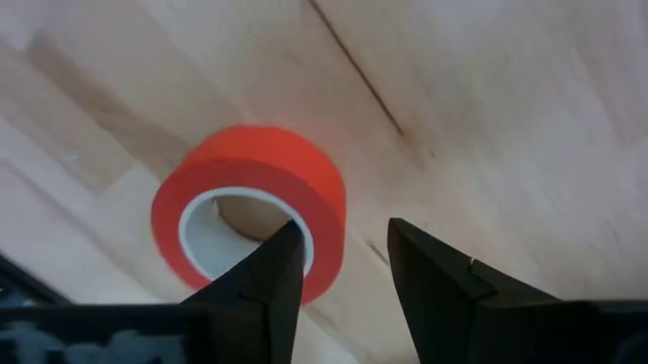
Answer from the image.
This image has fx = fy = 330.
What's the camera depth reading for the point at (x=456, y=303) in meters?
0.070 m
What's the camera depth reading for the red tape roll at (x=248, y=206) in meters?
0.135 m
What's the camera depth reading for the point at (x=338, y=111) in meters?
0.109 m
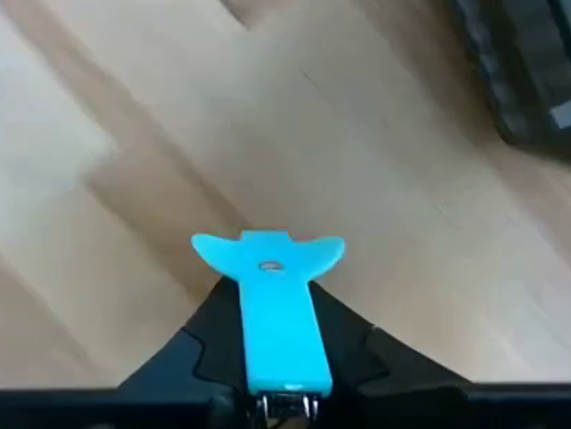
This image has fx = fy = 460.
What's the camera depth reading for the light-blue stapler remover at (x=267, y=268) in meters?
0.098 m
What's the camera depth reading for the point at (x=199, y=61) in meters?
0.117 m
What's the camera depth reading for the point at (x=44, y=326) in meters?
0.118 m
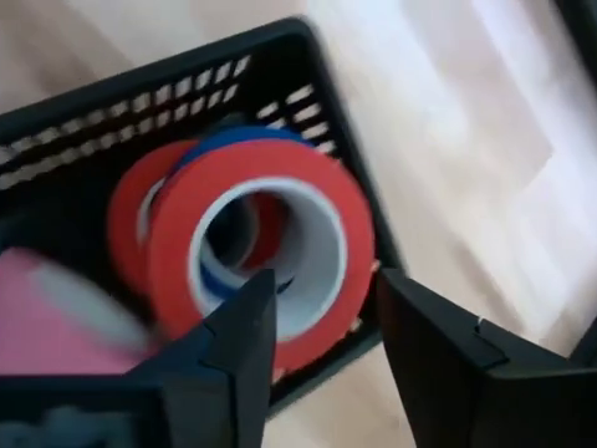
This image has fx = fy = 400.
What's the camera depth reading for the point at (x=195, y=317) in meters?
0.111 m
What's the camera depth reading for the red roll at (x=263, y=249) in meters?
0.147 m
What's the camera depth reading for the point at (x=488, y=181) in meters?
0.240 m
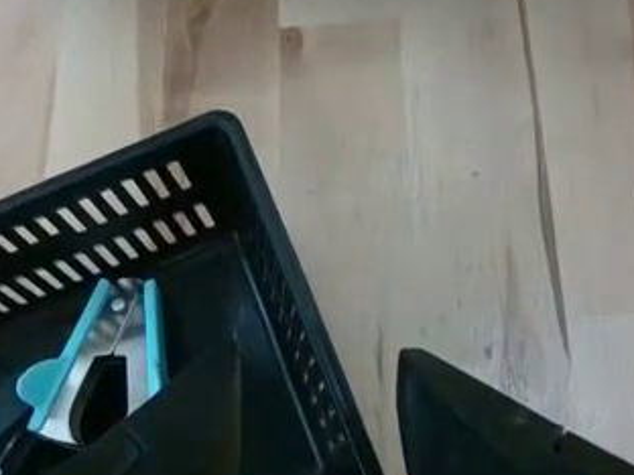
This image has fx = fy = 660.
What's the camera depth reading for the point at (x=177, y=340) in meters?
0.213 m
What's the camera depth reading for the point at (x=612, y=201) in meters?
0.216 m
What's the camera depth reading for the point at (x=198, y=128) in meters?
0.177 m
